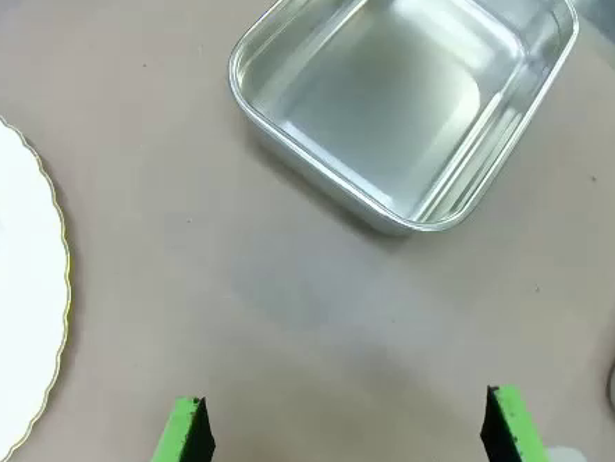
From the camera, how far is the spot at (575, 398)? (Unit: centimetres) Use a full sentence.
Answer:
The camera's distance to the spot at (575, 398) comes out to 25.5 centimeters.
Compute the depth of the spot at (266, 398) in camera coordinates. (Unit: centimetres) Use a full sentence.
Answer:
Looking through the camera, the spot at (266, 398) is about 23.9 centimeters away.
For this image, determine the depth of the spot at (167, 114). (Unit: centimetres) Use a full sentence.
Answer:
The spot at (167, 114) is at a depth of 26.3 centimeters.
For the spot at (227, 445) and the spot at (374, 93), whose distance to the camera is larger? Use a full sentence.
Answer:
Measured from the camera, the farther of the spot at (227, 445) and the spot at (374, 93) is the spot at (374, 93).
